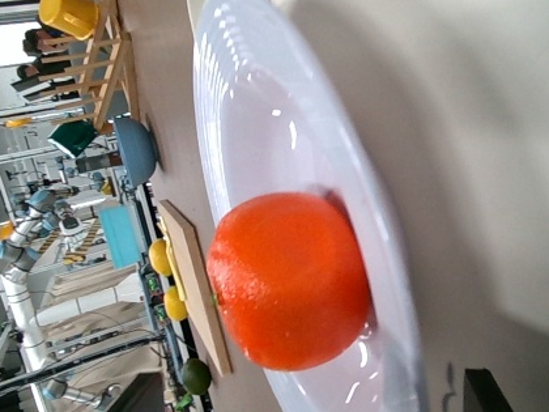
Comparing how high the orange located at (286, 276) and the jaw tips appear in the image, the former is higher.
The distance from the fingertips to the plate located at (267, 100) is 13.3 cm.
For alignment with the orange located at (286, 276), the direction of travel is left.
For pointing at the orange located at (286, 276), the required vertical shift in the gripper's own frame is up.
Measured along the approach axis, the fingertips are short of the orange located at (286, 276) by 2.4 cm.
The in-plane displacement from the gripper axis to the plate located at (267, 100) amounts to 2.7 cm to the left and 9.4 cm up.
